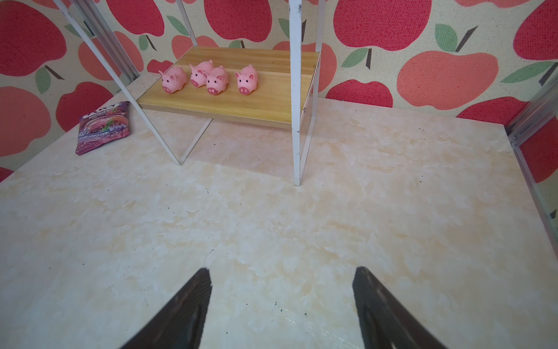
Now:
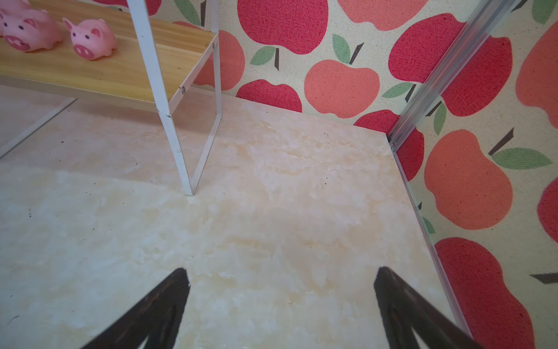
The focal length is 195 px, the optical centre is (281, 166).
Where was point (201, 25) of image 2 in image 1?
[301, 41]
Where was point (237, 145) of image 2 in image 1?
[331, 144]
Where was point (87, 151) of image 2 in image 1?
[228, 150]
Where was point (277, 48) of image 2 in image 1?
[370, 48]
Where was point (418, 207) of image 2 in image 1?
[551, 215]
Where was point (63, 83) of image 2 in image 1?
[237, 114]
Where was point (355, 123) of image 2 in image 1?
[459, 115]
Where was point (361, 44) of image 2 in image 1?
[473, 28]
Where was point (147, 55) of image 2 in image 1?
[293, 95]
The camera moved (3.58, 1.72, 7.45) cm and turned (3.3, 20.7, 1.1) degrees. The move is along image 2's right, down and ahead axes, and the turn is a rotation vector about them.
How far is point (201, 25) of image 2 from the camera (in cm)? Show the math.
Same point in image 1: (301, 41)
Lens distortion: small, but non-square pixels can throw off triangulation
Estimated depth ≈ 42.4 cm
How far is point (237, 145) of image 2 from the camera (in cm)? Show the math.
Same point in image 1: (331, 144)
Lens distortion: small
Corrected for the turn = (331, 144) rotated by (-3.3, -20.7, -1.1) degrees = (259, 156)
Shift in x = 259 - 237 = 22 px
Pixels from centre = 259 - 281 = -22 px
Depth = (focal length * move right - pixels from centre * move ahead) / shift = (195 * 3.58 - (-22) * 7.45) / 22 = (698.1 - (-163.9)) / 22 = 862 / 22 = 39.2 cm
